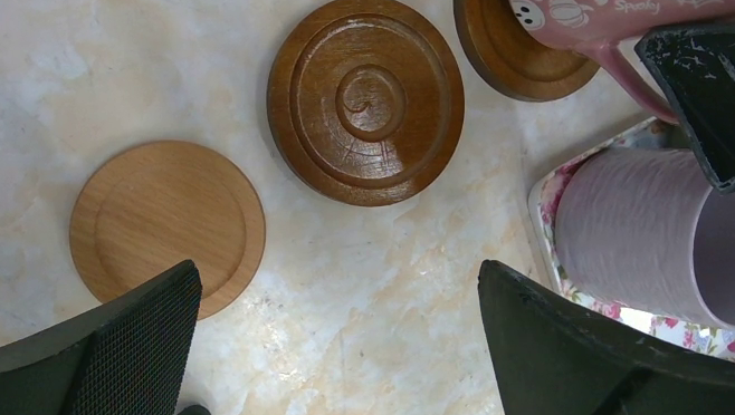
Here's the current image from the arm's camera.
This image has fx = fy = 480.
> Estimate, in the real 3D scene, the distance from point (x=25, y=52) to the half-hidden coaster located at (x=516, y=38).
approx 25.4 cm
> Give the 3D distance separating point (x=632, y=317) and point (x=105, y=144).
I get 35.2 cm.
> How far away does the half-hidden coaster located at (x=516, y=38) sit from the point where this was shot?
Maybe 28.6 cm.
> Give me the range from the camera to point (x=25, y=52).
It's about 20.3 cm away.
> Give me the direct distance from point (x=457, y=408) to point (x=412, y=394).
Roughly 3.5 cm in a straight line.
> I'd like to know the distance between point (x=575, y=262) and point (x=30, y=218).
Looks like 29.7 cm.
